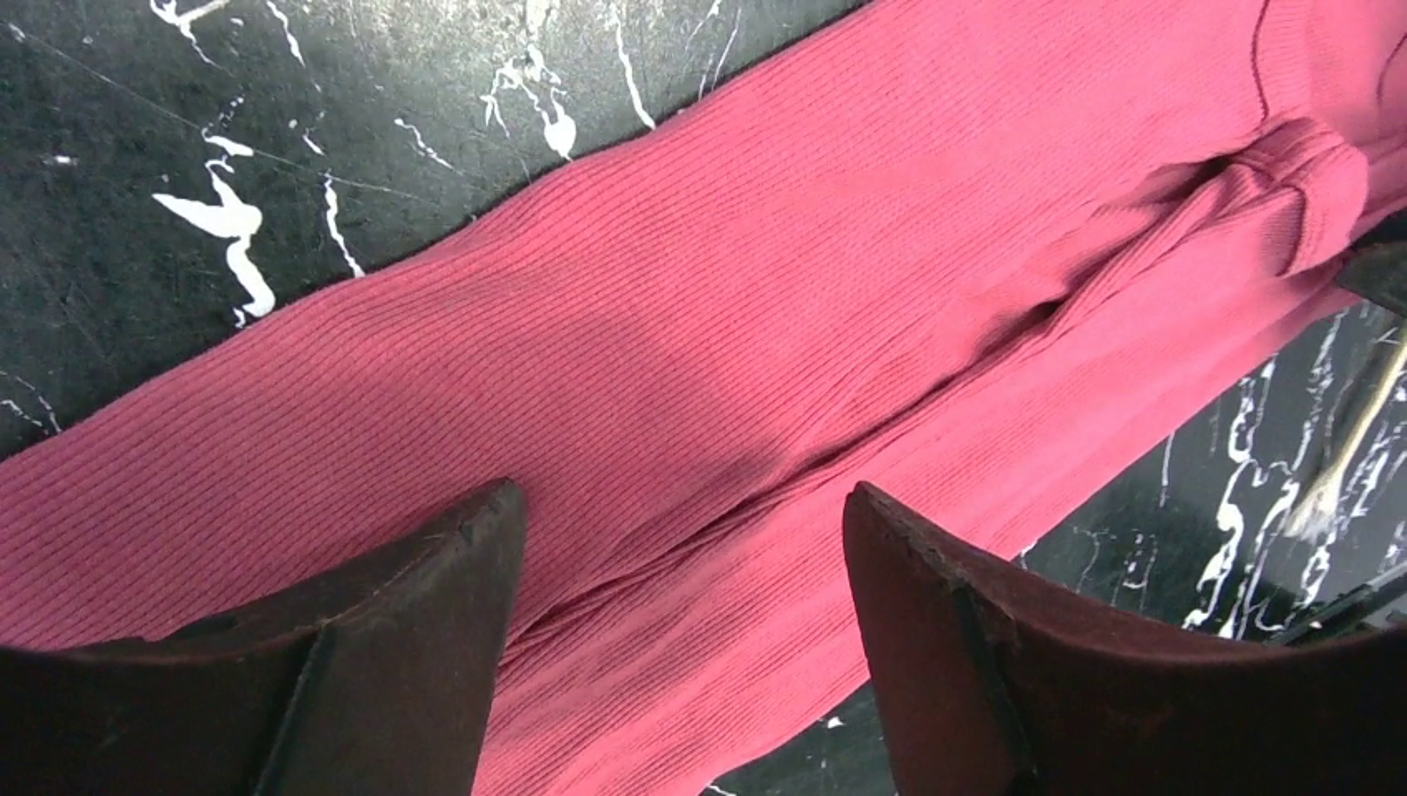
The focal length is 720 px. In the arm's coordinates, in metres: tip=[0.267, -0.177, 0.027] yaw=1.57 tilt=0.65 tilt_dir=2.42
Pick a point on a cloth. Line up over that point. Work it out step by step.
Cloth: pixel (934, 264)
Spot straight below the gripper: (661, 472)
Offset right in the picture: about 0.072 m
Offset up in the picture: about 0.039 m
Picture right, in the arm's axes = (cos(yaw), sin(yaw)) = (cos(1.57), sin(1.57)) = (0.001, 1.000)
Picture up, in the arm's axes = (-sin(yaw), cos(yaw)) = (-1.000, 0.001)
Move = offset right * picture right + offset up * picture up = 0.072 * (0.001, 1.000) + 0.039 * (-1.000, 0.001) = (-0.039, 0.072) m
Target = tip + move = (0.267, -0.177) + (-0.039, 0.072) = (0.228, -0.105) m
Distance to move = sqrt((-0.039)^2 + 0.072^2) = 0.082 m
Lined up before moving (within 0.02 m)? 0.082 >= 0.02, so no
